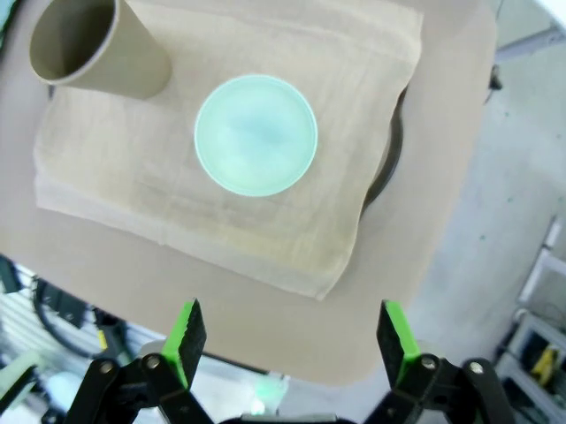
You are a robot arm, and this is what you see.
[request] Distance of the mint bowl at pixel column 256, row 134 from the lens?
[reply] Around 30.3 centimetres.
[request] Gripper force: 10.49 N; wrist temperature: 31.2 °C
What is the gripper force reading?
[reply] 10.49 N
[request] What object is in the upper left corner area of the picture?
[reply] It is a beige cup.
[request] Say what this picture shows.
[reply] A gripper with green-tipped fingers is above a table that holds a mint bowl and a beige cup on a cream cloth.
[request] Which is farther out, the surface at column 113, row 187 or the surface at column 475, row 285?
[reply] It would be the surface at column 475, row 285.
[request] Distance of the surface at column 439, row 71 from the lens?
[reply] The surface at column 439, row 71 sits about 33.2 centimetres away.
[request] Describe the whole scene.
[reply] A pale table with rounded corners has a cream cloth spread on it, with a light mint bowl and a beige cup on top. Two black gripper fingers with green pads reach in from the bottom edge. Around the table there is a light grey floor, with some cables and equipment at the lower left and lower right.
